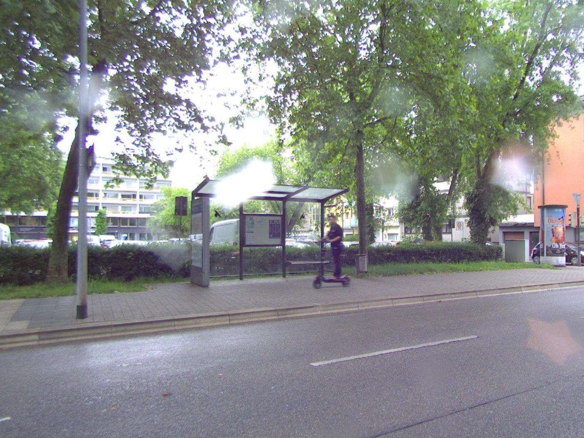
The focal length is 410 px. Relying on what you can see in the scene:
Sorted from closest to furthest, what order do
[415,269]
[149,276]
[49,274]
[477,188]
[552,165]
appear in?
[49,274]
[149,276]
[415,269]
[477,188]
[552,165]

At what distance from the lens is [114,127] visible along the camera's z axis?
51.4ft

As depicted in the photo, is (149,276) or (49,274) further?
(149,276)

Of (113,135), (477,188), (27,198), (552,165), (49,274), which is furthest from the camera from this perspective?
(27,198)

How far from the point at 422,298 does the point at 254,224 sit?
19.0ft

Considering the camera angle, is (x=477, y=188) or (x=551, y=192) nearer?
(x=477, y=188)

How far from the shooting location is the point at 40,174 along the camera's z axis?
49664 mm

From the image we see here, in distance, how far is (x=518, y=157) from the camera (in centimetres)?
1720

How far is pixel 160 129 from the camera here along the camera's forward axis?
14.4m

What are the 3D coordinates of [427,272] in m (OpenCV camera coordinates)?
(4.69, 1.79, 13.76)

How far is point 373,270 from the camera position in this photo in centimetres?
1411

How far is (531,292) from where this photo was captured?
10.5m

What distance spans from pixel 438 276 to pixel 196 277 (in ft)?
24.5

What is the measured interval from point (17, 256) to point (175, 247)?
13.9 ft

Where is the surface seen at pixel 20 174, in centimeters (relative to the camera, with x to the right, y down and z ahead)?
(-3222, -501, 5091)

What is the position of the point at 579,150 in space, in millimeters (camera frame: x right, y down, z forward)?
(23177, -5333, 31371)

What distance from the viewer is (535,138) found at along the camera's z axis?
16.4m

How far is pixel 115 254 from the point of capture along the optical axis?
12936mm

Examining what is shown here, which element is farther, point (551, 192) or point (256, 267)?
point (551, 192)

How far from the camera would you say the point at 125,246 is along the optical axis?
13109 mm

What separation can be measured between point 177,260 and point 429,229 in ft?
57.1

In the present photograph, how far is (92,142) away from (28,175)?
53.0 meters

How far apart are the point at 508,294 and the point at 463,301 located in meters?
1.91
